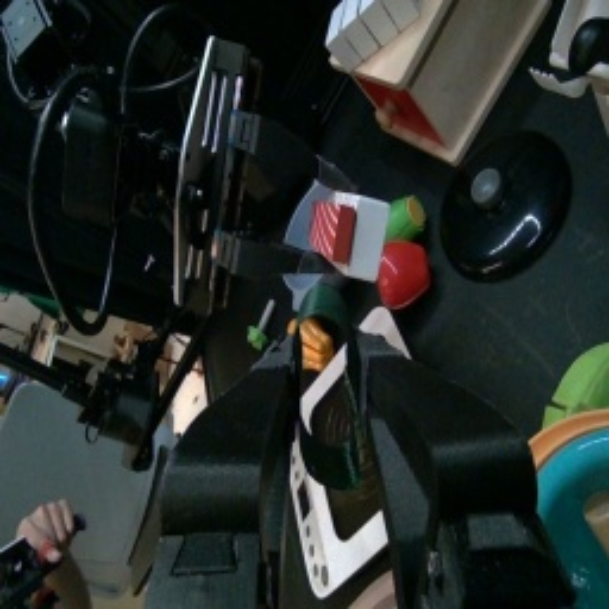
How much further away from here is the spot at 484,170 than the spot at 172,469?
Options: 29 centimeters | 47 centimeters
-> 29 centimeters
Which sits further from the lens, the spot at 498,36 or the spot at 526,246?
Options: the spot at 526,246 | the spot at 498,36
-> the spot at 498,36
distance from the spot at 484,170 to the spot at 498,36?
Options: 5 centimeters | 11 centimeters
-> 11 centimeters
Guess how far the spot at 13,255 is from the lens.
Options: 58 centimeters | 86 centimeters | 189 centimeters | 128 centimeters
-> 86 centimeters
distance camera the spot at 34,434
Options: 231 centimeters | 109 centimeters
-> 109 centimeters
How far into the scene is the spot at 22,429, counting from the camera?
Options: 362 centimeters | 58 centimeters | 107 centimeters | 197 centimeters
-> 107 centimeters
